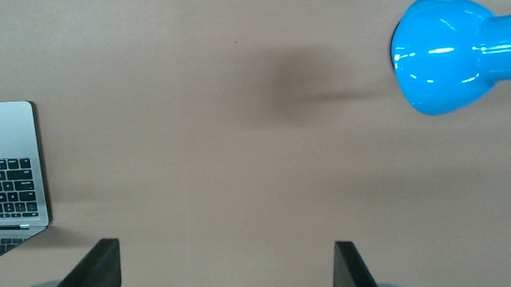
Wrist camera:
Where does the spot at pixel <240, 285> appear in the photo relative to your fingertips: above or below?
In the photo, the spot at pixel <240, 285> is below the fingertips.
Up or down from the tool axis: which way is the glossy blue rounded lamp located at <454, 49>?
Move the gripper up.
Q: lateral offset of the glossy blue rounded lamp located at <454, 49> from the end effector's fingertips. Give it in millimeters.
Approximately 188 millimeters to the right.
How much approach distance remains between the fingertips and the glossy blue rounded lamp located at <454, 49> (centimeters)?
17 centimeters along the approach axis.
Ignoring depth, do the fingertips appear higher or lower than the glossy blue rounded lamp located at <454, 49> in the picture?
In the picture, the fingertips appear lower than the glossy blue rounded lamp located at <454, 49>.
